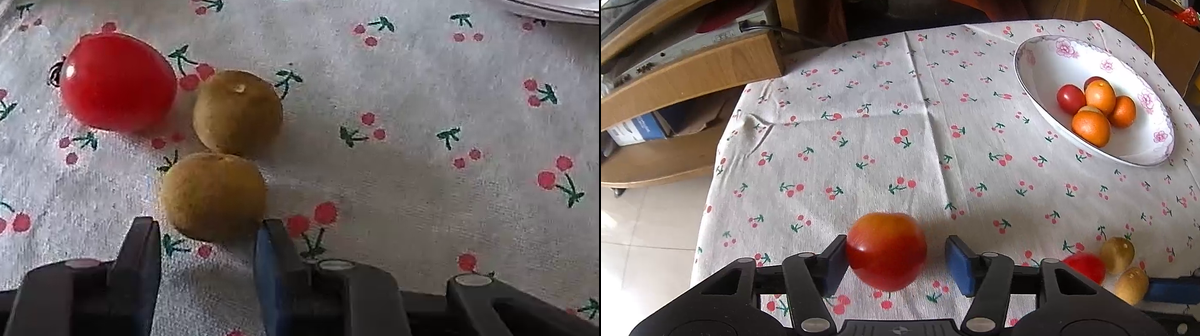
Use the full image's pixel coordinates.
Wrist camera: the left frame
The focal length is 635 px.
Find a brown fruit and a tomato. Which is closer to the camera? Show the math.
Brown fruit: at (214, 195), depth ≈ 14.5 cm
Tomato: at (118, 82), depth ≈ 18.4 cm
Depths: 14.5 < 18.4
Answer: brown fruit
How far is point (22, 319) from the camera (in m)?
0.078
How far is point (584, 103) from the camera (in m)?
0.181
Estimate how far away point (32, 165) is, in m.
0.198
